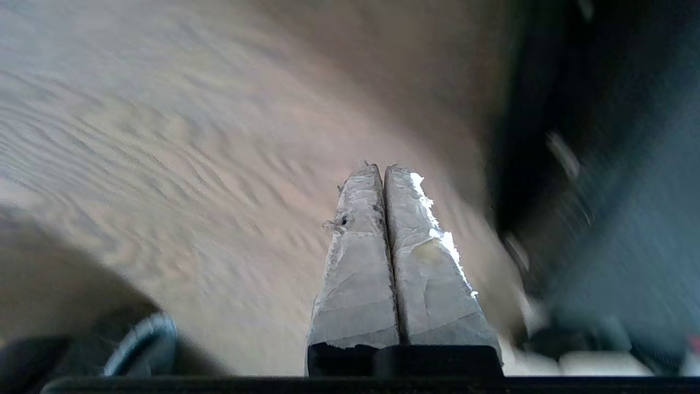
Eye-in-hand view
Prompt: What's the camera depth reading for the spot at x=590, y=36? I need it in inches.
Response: Its depth is about 8.7 inches.

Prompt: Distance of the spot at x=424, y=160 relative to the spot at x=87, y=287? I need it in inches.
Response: approx 19.4 inches

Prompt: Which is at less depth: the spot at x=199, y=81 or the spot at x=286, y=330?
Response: The spot at x=199, y=81, I think.

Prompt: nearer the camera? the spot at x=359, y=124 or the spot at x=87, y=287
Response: Closer: the spot at x=359, y=124

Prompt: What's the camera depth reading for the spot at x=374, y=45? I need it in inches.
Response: 10.0 inches or so.

